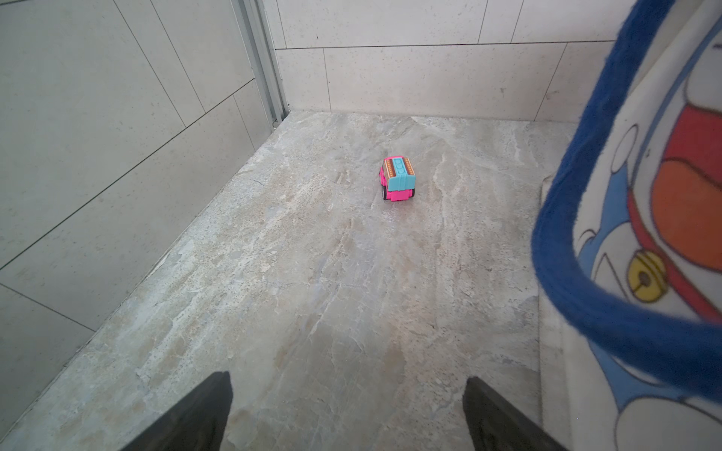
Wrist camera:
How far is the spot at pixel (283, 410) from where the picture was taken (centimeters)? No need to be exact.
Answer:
15 cm
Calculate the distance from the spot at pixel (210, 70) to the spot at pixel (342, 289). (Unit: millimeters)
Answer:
319 mm
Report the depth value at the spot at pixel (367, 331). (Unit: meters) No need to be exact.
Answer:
0.17 m
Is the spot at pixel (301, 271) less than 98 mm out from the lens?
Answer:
no
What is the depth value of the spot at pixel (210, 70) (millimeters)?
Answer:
323 mm
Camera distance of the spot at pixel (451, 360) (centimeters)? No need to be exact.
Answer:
16 cm
